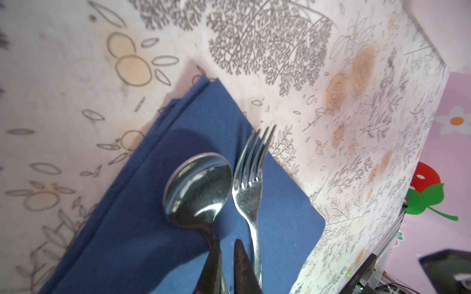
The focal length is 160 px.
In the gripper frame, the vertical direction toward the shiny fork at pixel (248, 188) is up.
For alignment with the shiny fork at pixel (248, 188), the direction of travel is right.
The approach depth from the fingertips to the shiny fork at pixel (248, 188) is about 1.9 cm.
